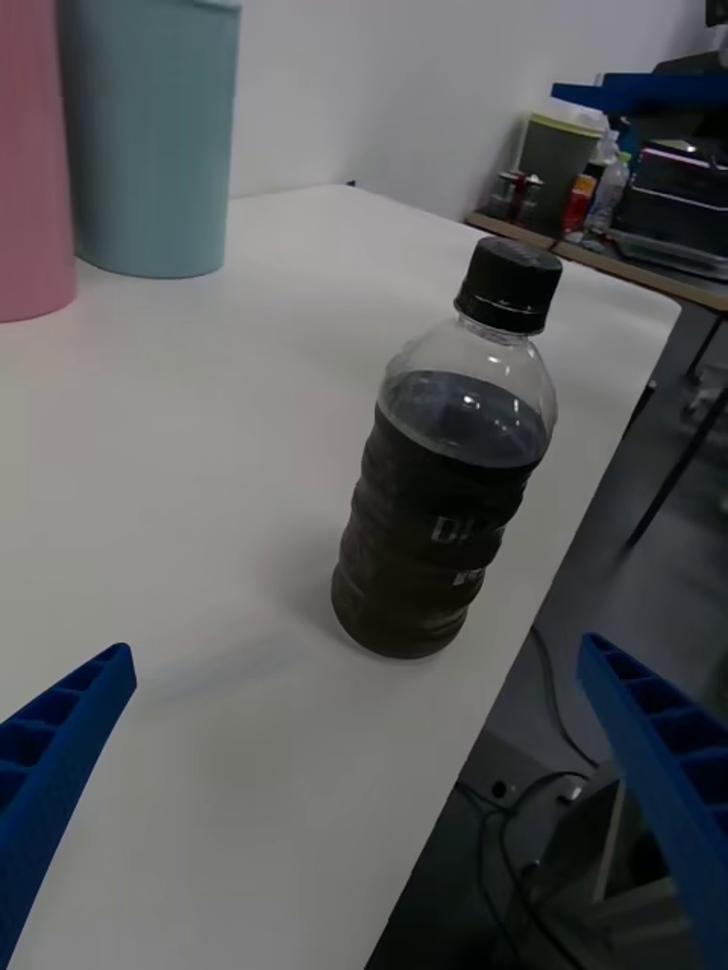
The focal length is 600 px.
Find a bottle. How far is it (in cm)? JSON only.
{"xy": [446, 485], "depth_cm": 21.3}
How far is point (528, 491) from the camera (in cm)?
41.0
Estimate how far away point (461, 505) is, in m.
0.22
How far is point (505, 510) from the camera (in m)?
0.23
